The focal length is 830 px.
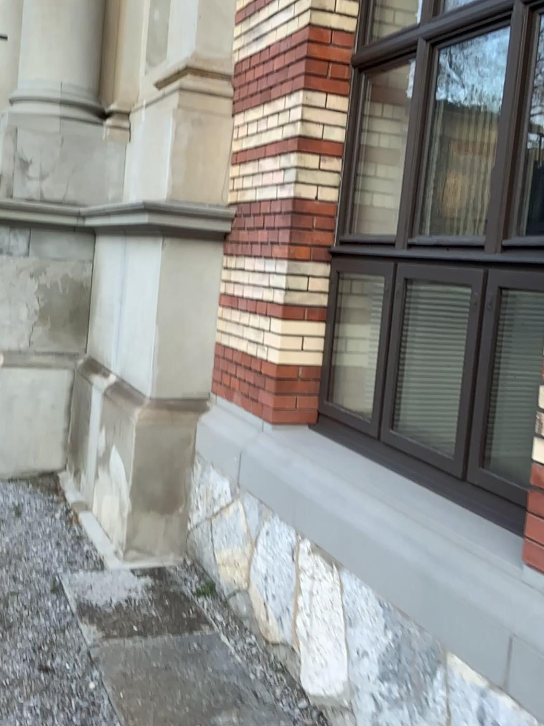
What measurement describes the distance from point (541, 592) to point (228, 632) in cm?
178

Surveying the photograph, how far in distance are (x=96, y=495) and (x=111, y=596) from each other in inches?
39.1

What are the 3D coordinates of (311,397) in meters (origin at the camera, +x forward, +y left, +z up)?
(3.95, -0.18, -0.16)

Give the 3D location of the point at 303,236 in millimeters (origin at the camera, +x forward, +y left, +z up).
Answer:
(3824, -144, 582)

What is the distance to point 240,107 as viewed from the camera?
4.31 meters

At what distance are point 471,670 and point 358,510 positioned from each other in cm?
71

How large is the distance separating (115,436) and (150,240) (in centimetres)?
112

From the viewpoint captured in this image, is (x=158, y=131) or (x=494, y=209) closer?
(x=494, y=209)

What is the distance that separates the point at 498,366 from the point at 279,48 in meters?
2.02

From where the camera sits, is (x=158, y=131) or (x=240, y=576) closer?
(x=240, y=576)

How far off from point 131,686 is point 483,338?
1831 mm

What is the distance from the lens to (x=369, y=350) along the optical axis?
160 inches

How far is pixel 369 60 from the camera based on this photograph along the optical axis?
12.1ft

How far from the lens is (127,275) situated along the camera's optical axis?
15.6 feet

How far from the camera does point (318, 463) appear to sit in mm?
3359

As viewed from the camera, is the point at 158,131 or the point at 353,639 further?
the point at 158,131

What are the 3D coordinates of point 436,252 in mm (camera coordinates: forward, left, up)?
(3117, -612, 413)

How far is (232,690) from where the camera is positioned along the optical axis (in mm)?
3220

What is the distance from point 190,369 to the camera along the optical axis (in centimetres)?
470

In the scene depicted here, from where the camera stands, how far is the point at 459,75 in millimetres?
4263

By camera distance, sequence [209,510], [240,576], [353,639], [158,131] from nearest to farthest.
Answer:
[353,639], [240,576], [209,510], [158,131]

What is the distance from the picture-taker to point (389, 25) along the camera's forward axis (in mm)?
3776

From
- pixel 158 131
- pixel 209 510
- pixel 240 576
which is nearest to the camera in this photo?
pixel 240 576
